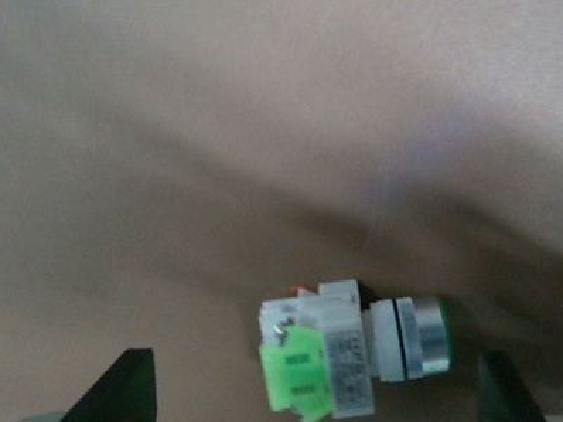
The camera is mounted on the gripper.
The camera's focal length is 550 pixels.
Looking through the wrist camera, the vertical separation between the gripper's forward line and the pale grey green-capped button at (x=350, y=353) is 4 millimetres up.
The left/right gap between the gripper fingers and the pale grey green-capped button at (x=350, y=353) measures 9 millimetres right.
